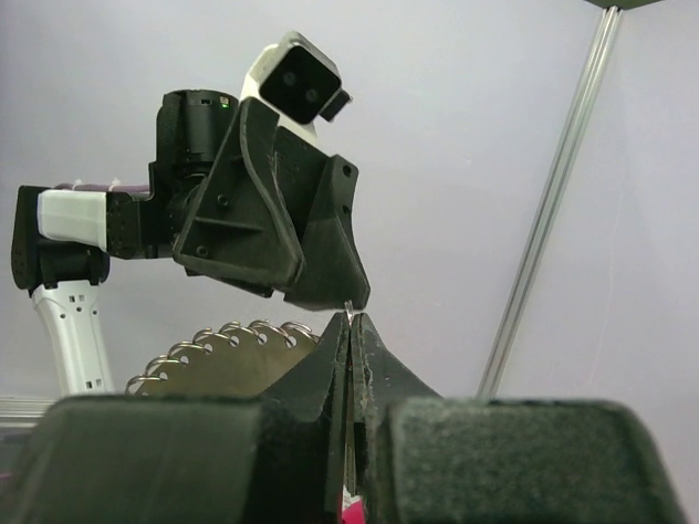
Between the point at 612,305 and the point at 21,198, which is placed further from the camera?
the point at 612,305

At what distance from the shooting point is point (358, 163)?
2.648 ft

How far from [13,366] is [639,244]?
3.593 feet

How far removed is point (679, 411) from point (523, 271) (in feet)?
1.312

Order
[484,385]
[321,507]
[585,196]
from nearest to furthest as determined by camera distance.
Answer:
[321,507] → [585,196] → [484,385]

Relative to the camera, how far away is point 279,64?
261 mm

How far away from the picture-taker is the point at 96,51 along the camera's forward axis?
64.8 centimetres

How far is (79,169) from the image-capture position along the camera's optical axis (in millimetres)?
681

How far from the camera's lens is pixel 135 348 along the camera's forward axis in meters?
0.789

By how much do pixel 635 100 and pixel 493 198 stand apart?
0.305 meters

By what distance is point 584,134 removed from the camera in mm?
894

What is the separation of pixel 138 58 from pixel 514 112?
0.686m

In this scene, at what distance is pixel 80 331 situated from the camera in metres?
0.499

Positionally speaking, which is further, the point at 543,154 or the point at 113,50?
the point at 543,154

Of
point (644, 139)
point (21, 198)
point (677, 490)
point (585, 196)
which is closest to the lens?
point (21, 198)

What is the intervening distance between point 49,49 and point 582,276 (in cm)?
98.0

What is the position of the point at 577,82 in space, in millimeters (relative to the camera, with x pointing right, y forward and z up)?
(473, 888, 373)

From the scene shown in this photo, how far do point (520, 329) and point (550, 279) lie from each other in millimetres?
139

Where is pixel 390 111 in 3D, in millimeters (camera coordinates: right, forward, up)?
(76, 799, 278)

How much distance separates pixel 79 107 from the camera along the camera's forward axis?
0.660 m

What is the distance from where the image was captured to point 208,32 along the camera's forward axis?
682mm

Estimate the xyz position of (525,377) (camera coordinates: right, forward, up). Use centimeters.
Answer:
(38.7, 93.8, -25.4)

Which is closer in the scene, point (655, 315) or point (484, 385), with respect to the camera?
point (655, 315)
